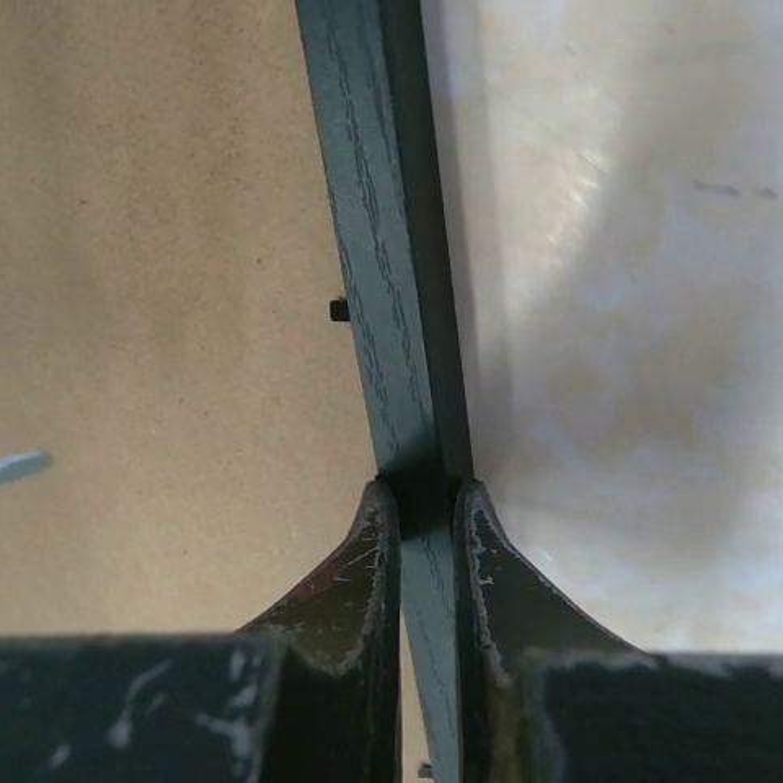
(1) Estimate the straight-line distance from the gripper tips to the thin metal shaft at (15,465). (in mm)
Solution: about 128 millimeters
